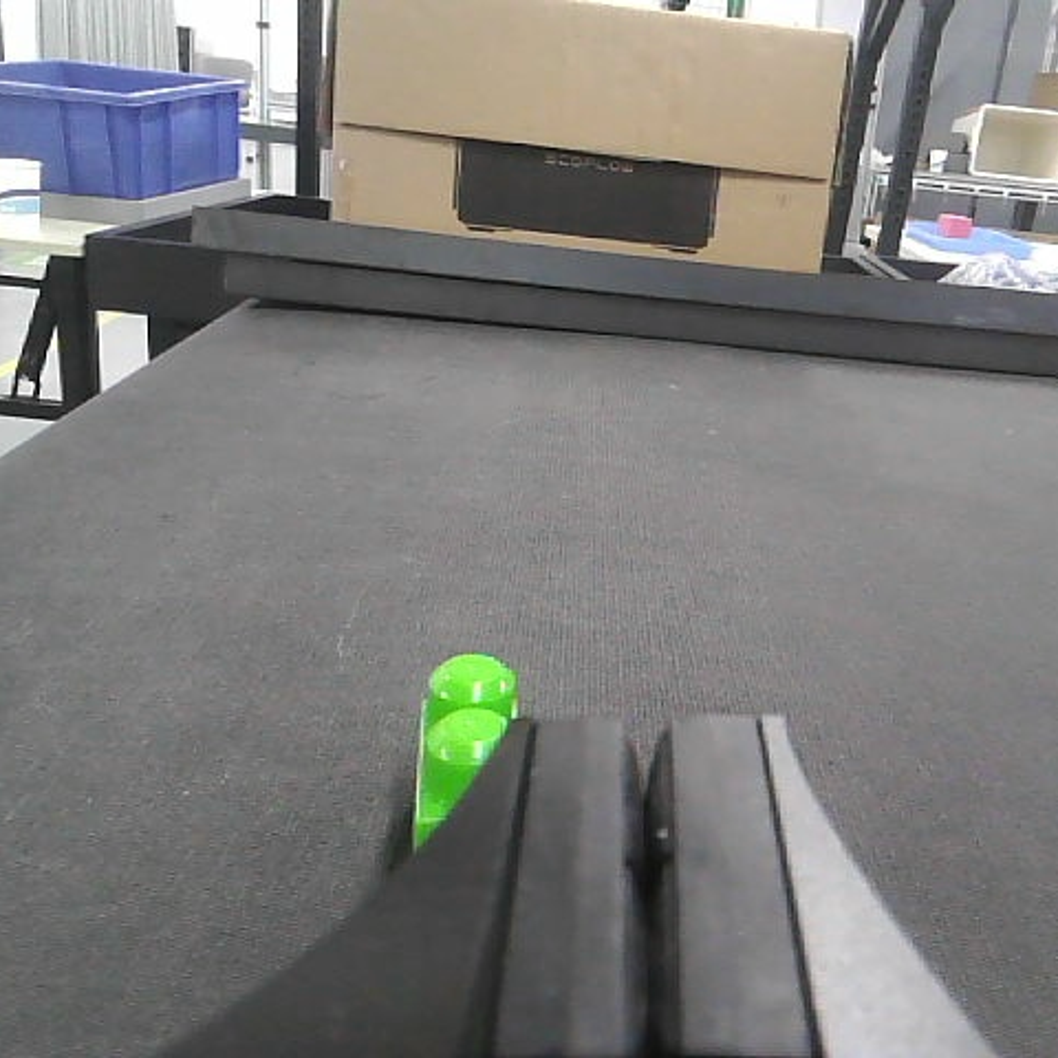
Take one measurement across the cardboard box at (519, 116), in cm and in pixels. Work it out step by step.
Physical span ≈ 45.1 cm
Edge pixels: (337, 96), (834, 153)
Apparent span = √((834 − 337)² + (153 − 96)²) = 500 px
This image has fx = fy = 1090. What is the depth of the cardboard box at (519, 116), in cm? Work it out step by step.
Depth = focal length × physical span ÷ apparent span = 1090 × 45.1 ÷ 500 = 98.3 cm
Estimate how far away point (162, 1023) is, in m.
0.274
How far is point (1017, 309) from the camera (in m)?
1.027
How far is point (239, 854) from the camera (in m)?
0.332
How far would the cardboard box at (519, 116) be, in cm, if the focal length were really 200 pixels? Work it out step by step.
Depth = focal length × physical span ÷ apparent span = 200 × 45.1 ÷ 500 = 18.0 cm
